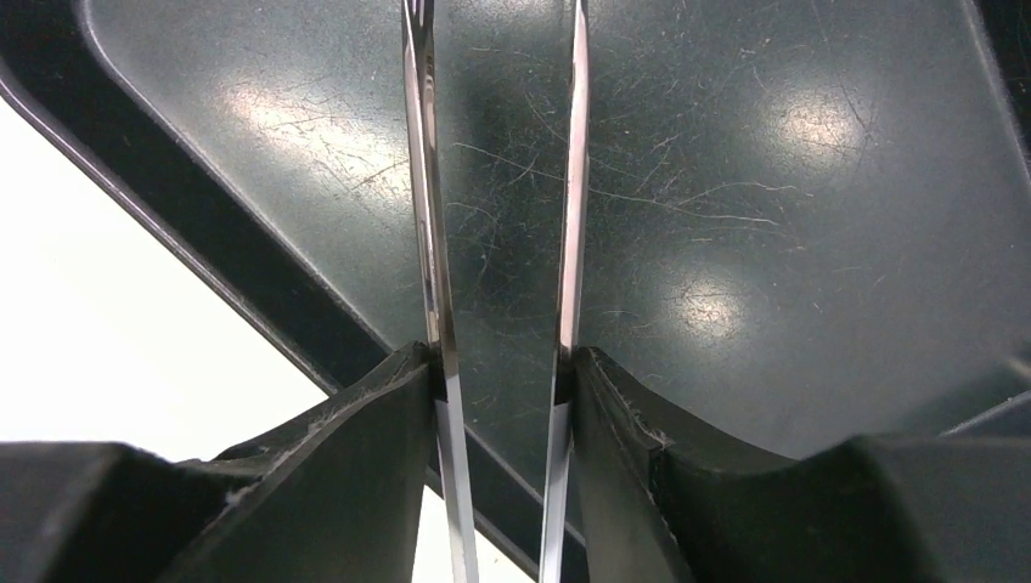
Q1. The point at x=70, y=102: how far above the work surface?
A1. 17 mm

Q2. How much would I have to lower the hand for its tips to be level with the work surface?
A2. 44 mm

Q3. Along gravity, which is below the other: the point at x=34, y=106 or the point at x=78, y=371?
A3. the point at x=78, y=371

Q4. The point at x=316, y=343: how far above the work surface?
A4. 18 mm

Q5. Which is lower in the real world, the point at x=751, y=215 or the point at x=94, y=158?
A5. the point at x=751, y=215

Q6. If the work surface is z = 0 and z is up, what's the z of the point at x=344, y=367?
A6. 18 mm

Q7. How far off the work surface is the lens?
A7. 171 mm

